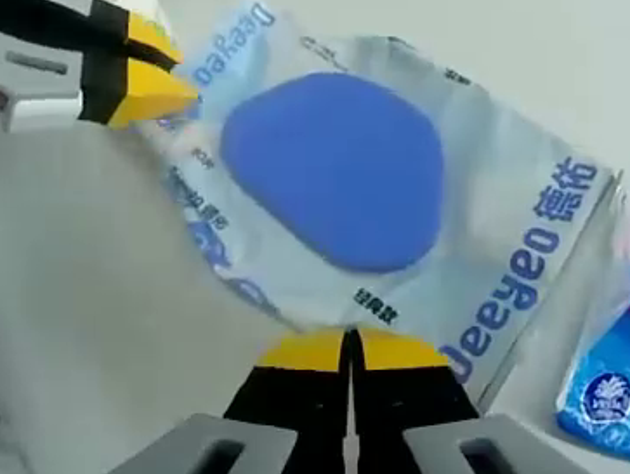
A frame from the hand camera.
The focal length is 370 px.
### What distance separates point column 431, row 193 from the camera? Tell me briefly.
Somewhere near 13.2 centimetres.

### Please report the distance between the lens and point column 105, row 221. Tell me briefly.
Point column 105, row 221 sits about 19.9 centimetres away.

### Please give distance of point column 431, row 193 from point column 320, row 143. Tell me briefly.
About 5.3 centimetres, straight-line.

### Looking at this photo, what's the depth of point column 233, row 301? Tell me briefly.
Close to 15.2 centimetres.

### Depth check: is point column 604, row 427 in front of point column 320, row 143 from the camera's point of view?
Yes

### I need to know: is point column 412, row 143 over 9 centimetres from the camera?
Yes

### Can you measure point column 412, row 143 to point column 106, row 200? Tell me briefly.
I'd say 18.5 centimetres.

